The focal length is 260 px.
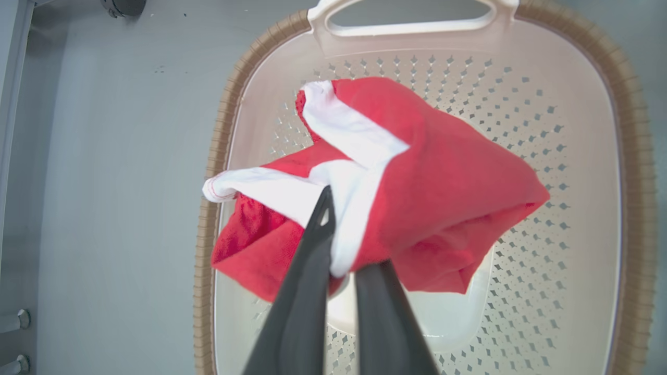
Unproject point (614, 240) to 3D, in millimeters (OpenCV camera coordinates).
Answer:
(165, 36, 141)

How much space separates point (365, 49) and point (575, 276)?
0.22 meters

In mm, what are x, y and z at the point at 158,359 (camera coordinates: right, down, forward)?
(-274, 283, 383)

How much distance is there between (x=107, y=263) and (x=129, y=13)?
0.43 meters

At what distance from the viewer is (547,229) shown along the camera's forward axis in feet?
0.64

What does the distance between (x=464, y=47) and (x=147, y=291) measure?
0.52 metres

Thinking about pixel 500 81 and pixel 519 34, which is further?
pixel 500 81

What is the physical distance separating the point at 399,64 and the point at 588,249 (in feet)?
0.60

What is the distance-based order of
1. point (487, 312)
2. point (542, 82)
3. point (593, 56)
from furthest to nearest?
point (487, 312) → point (542, 82) → point (593, 56)

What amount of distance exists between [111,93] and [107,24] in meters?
0.14

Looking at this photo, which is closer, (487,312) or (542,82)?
(542,82)

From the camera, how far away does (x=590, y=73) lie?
0.464 feet

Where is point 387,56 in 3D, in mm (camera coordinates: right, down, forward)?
(41, -93, 190)

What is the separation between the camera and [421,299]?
10.58 inches

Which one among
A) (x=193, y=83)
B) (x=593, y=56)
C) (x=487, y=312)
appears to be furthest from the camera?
(x=193, y=83)

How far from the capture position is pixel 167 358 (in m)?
0.38

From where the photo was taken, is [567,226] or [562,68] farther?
[567,226]

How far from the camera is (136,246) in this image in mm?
407

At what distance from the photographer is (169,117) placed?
400 mm

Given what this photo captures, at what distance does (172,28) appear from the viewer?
0.41 meters

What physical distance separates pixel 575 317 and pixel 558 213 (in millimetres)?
73

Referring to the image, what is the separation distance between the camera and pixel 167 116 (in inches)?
15.81

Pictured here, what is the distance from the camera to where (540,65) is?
0.528 feet
